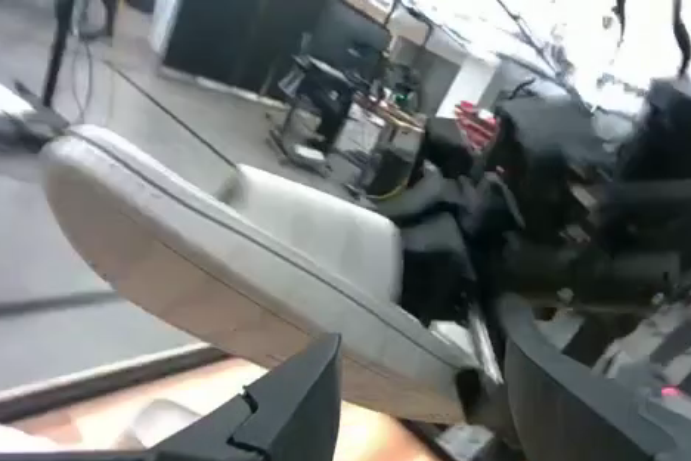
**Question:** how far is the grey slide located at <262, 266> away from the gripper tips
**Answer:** Distance is 0.072 metres.

